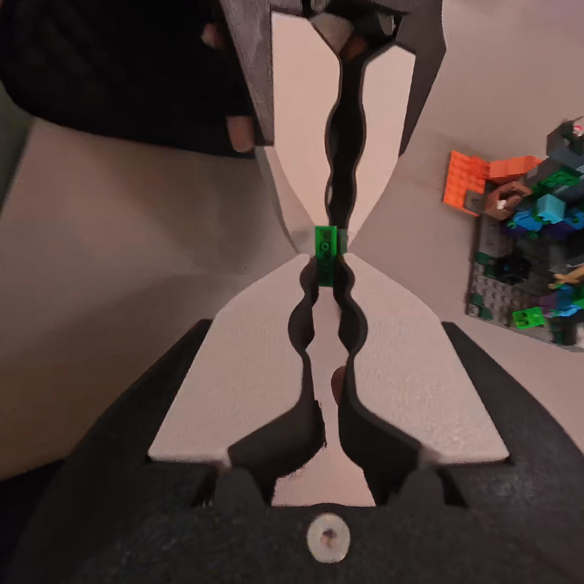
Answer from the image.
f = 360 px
How far would I have to move to get from the point at (x=504, y=194) to the point at (x=137, y=224) in a straight line in centimeters?
25 cm.
How far would I have to move to get from the point at (x=169, y=531) to the point at (x=429, y=114) in a straight line in centimeters?
32 cm.
How far would I have to move to get from the point at (x=164, y=330) to the point at (x=234, y=197) in a straight line in centimeters?
9 cm.
